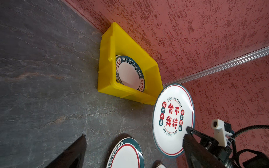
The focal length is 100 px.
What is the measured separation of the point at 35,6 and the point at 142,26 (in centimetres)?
35.3

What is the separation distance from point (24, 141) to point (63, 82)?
131mm

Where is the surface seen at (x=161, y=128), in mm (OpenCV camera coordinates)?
(76, 117, 278)

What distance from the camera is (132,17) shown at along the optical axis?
413mm

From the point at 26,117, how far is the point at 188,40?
2.137ft

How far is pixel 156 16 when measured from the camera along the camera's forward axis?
0.41 meters

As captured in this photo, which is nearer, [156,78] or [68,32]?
[68,32]

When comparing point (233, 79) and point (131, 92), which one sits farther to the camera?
point (233, 79)

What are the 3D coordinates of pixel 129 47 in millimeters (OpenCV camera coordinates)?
(-22, -159, 464)

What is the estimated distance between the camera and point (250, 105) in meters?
0.58

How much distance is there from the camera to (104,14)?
0.40 metres

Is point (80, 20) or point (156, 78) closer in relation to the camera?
point (80, 20)

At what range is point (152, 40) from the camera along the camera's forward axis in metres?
0.51

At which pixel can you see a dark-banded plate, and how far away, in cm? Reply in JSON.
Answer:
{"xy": [129, 73], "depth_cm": 45.1}

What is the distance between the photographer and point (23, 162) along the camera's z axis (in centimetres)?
17.3

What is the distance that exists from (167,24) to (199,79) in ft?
1.82

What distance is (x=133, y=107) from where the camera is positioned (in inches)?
18.08

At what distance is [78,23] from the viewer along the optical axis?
357 millimetres
